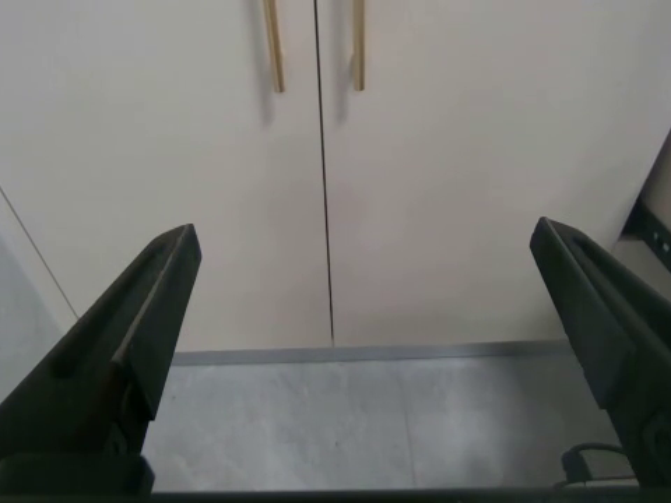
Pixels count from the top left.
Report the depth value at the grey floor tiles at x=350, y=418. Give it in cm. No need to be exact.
77

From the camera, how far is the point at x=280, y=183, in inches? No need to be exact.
22

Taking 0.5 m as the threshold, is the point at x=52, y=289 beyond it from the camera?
Yes.

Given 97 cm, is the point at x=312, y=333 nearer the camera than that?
Yes.

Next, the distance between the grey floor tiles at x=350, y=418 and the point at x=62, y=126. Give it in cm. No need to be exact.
60

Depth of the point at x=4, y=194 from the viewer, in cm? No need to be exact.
55

